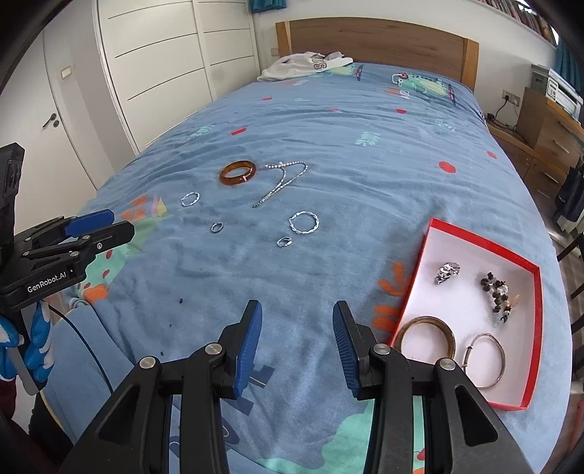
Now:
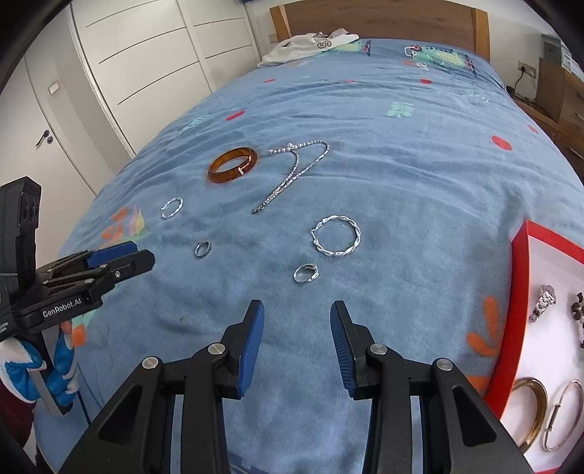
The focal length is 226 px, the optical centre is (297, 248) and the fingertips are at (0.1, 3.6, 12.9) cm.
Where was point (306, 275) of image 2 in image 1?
[284, 243]
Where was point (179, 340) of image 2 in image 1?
[199, 282]
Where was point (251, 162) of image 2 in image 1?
[251, 173]
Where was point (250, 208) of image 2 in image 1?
[251, 204]
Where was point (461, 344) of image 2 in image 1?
[374, 284]
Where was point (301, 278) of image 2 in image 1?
[281, 244]
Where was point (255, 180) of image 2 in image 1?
[254, 186]
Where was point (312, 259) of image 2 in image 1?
[288, 234]
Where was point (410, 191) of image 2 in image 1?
[355, 200]
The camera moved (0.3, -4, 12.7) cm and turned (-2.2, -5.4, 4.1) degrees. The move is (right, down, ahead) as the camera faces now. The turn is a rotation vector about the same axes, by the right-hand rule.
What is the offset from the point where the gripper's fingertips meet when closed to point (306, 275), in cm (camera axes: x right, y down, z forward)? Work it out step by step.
Match in image 1: (284, 243)
Lens distortion: small
With the camera's turn undone = (284, 243) rotated by (2.2, 5.4, -4.1) degrees = (305, 234)
Parallax in y = 234 - 275 = -41 px
Pixels from centre = 234 - 248 = -14 px
Depth = (focal length * move down - pixels from centre * move ahead) / parallax = (226 * (-4) - (-14) * 12.7) / (-41) = (-904 - (-177.8)) / (-41) = -726.2 / (-41) = 17.7 cm
Right of the camera = (x - centre x) * depth / focal length = (306 - 297) * 17.7 / 226 = 0.7 cm
Down from the camera = (y - centre y) * depth / focal length = (275 - 248) * 17.7 / 226 = 2.1 cm
Offset = (right, down, depth) - fingertips = (0.7, 2.1, 17.7) - (0.1, 3.6, 12.9) = (0.6, -1.5, 4.8) cm
Would the fingertips close on that exact spot? no
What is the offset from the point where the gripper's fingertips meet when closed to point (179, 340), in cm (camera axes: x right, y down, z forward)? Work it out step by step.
Match in image 1: (199, 282)
Lens distortion: too large to triangulate
Depth ~ 16.9 cm
Right of the camera ~ -10.5 cm
Down from the camera ~ 8.1 cm
Offset = (right, down, depth) - fingertips = (-10.5, 8.1, 16.9) - (0.1, 3.6, 12.9) = (-10.6, 4.5, 4.0) cm
Would the fingertips close on that exact spot? no
